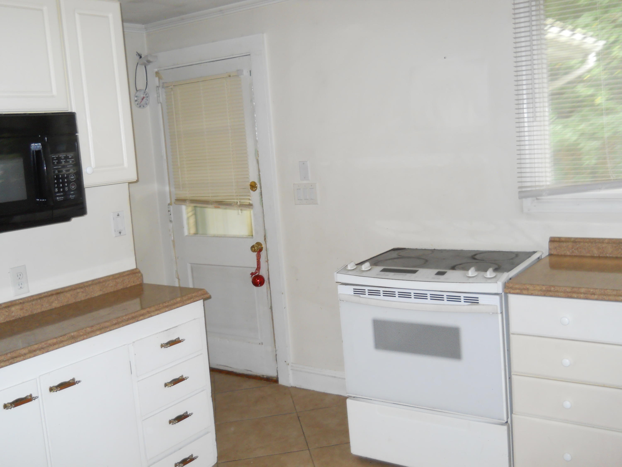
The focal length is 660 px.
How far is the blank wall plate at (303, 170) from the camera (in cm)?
397.1
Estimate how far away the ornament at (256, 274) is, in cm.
421.9
